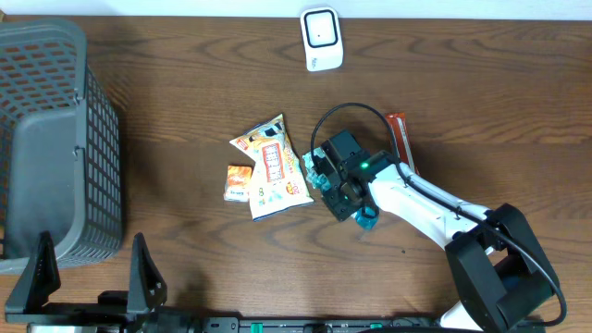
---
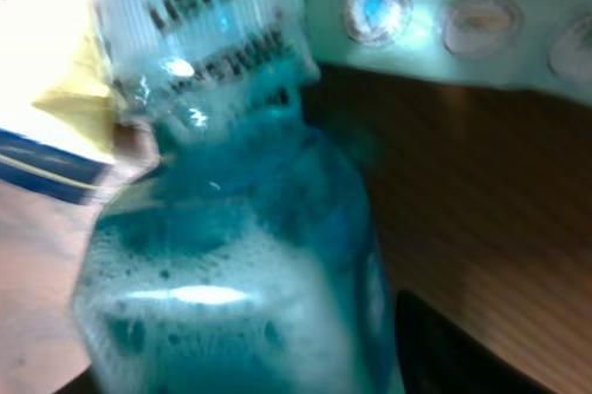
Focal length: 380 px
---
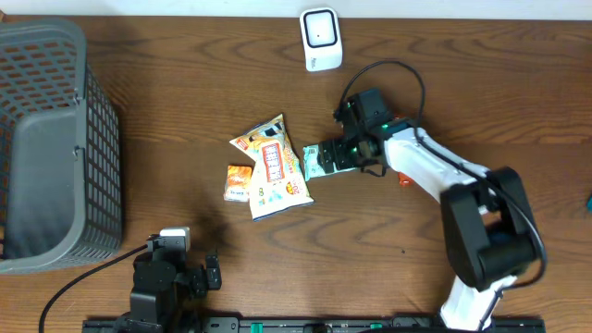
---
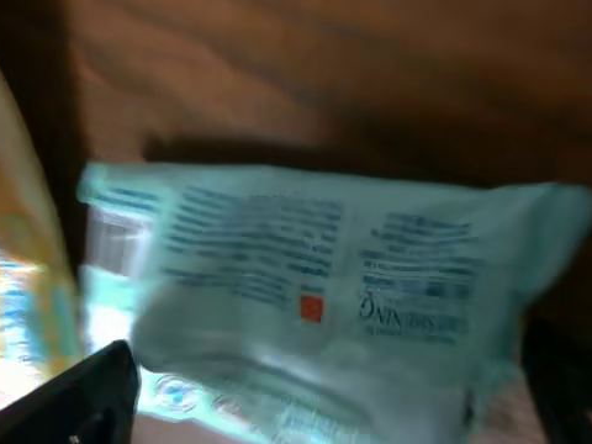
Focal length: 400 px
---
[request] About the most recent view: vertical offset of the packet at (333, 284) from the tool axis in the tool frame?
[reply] 2.3 centimetres up
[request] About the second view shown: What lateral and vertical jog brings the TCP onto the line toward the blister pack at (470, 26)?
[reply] 3.4 centimetres to the right, 6.9 centimetres up
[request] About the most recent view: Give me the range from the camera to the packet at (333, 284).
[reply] 8.6 centimetres
